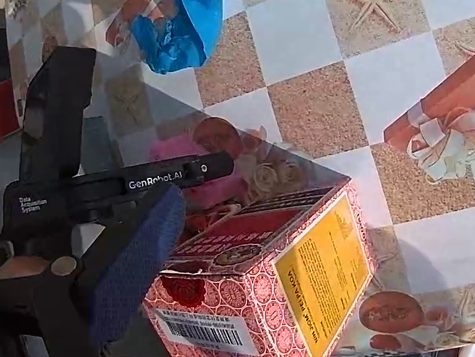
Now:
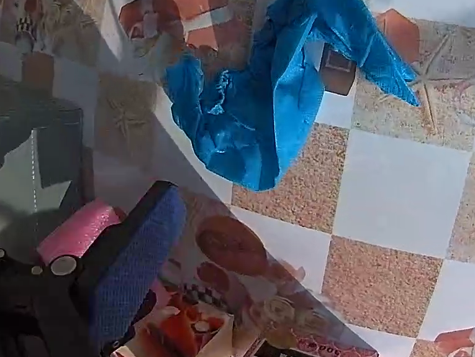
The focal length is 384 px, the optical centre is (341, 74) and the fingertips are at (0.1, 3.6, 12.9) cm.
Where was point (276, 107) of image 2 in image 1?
[186, 7]
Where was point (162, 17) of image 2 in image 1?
[129, 21]
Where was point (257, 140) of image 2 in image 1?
[190, 39]
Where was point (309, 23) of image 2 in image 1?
out of view
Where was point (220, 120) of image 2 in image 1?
[170, 43]
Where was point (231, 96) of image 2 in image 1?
[175, 31]
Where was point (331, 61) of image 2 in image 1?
out of view
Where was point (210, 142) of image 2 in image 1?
[166, 55]
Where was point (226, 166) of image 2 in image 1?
[179, 63]
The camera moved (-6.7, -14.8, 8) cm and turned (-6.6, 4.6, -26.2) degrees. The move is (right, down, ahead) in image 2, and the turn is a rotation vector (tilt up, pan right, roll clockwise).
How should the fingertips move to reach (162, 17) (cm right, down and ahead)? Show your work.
Match in image 1: (129, 21)
Lens distortion: too large to triangulate
Estimated depth ≈ 23.4 cm
Right of the camera ≈ -12.0 cm
Down from the camera ≈ -3.7 cm
From the fingertips = (right, down, depth) - fingertips = (-12.0, -3.7, 23.4) - (0.1, 3.6, 12.9) = (-12.1, -7.3, 10.5) cm
Is that point where the fingertips would close? no
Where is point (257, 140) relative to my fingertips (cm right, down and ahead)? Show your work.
Match in image 1: (190, 39)
Lens distortion: small
Without the rotation = (190, 39) rotated by (6.6, -4.6, 26.2) degrees = (193, -82)
Shift in y = -82 - 140 = -222 px
Pixels from centre = -82 - 74 = -156 px
Depth = (focal length · move down - pixels from centre · move ahead) / shift = (384 · (-14.8) - (-156) · 8) / (-222) = (-5683.2 - (-1248)) / (-222) = -4435.2 / (-222) = 20.0 cm
Right of the camera ≈ -4.5 cm
Down from the camera ≈ 3.6 cm
From the fingertips = (right, down, depth) - fingertips = (-4.5, 3.6, 20.0) - (0.1, 3.6, 12.9) = (-4.6, 0.0, 7.1) cm
Is that point where the fingertips would close? no
